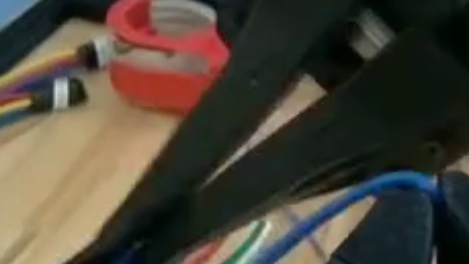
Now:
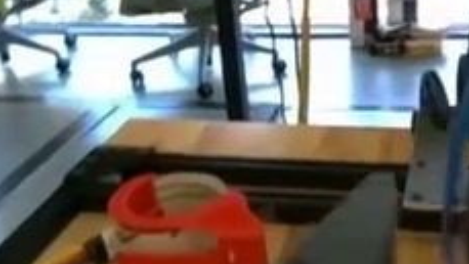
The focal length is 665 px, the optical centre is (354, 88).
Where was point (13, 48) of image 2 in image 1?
out of view
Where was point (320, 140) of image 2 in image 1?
out of view
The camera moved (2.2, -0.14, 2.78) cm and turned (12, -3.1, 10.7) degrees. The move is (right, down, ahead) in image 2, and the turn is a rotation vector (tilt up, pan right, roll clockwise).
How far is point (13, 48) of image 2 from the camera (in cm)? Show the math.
In image 1: out of view, so can't triangulate
Depth ≈ 370.5 cm
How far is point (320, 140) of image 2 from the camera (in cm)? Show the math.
In image 1: out of view, so can't triangulate
Depth ≈ 68.5 cm
